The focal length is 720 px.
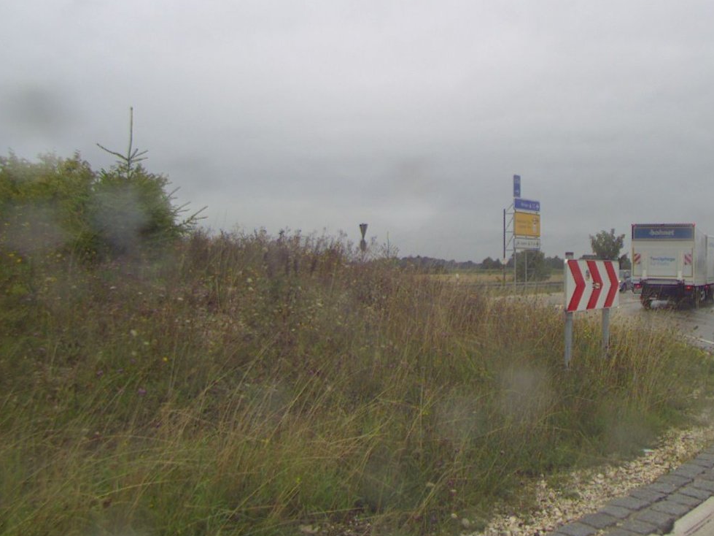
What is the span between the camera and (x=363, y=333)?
6754 millimetres

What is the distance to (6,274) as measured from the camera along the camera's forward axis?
698 cm

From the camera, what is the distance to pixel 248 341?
6.23 m

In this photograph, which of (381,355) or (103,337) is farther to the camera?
(381,355)

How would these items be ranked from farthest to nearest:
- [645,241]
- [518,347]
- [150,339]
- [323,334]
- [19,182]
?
1. [645,241]
2. [19,182]
3. [518,347]
4. [323,334]
5. [150,339]

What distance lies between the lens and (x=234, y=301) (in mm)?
6505

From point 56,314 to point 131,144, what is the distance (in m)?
2.55

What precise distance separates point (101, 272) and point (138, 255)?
384mm

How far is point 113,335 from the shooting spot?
5630 millimetres

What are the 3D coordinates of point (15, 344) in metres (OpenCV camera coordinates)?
(-2.60, 0.55, 5.63)

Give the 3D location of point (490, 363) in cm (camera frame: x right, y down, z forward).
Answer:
(131, 89, 702)

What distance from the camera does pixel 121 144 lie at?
26.5 feet

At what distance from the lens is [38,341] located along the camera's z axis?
5760mm

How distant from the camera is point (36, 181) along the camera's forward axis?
11.3 metres

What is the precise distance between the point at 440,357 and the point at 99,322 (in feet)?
10.1

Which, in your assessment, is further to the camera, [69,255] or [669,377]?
[69,255]

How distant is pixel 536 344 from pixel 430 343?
4.03 ft

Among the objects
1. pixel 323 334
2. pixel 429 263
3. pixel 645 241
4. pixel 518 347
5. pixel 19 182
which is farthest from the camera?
pixel 645 241

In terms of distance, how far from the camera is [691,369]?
810 cm

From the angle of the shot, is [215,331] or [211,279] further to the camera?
[211,279]

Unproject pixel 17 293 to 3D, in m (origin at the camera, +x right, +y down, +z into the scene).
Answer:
(-3.03, 0.22, 6.60)

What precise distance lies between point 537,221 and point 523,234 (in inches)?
47.1

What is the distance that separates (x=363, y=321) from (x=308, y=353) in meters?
0.79
